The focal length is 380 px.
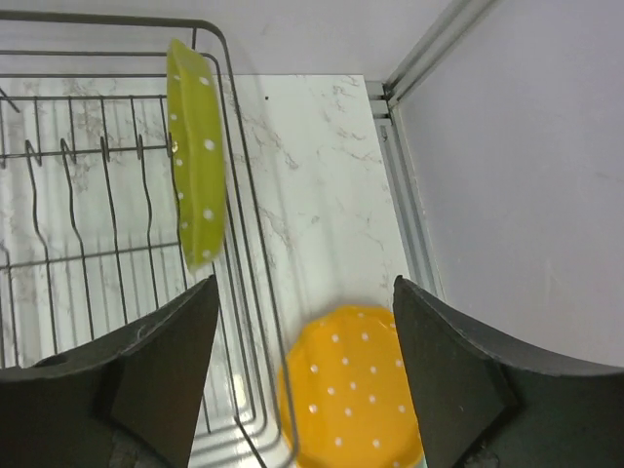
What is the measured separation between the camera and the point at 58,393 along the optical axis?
5.5 cm

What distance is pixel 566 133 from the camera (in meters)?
0.356

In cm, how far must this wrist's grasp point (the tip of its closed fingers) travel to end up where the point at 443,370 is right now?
6.5

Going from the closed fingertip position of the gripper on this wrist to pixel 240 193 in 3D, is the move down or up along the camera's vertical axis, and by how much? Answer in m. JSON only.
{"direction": "up", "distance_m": 0.068}

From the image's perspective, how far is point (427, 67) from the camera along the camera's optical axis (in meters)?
0.503

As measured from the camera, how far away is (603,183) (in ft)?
1.094

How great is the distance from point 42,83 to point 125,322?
0.262 meters

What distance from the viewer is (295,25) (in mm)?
405

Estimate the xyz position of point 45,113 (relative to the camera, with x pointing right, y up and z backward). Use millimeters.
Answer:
(-273, 125, -389)

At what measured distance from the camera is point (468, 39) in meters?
0.442

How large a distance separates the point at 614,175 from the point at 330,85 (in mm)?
334

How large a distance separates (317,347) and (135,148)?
29.3cm

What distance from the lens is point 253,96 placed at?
46.9 centimetres

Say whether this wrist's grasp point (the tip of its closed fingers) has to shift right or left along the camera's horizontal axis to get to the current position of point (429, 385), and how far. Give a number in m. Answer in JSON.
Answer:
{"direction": "right", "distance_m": 0.035}

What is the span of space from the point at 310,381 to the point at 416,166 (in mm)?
339

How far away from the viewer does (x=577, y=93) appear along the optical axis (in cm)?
34.2

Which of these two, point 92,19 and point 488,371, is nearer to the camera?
point 488,371

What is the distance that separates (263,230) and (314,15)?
0.236 metres

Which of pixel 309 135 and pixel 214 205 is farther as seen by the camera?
pixel 309 135

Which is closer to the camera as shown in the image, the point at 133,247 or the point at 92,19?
the point at 92,19

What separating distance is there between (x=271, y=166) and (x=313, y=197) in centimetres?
6.3

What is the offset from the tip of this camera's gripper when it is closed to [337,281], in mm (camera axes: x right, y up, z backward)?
(35, -35, -308)

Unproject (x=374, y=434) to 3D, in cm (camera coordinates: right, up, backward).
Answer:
(7.2, -22.4, -42.4)

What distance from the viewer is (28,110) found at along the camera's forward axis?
38.4cm

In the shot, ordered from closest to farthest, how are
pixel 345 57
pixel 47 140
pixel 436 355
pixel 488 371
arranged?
pixel 488 371 < pixel 436 355 < pixel 47 140 < pixel 345 57

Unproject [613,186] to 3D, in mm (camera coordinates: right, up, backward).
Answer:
(262, 41, -326)

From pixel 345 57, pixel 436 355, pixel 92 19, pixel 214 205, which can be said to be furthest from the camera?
pixel 345 57
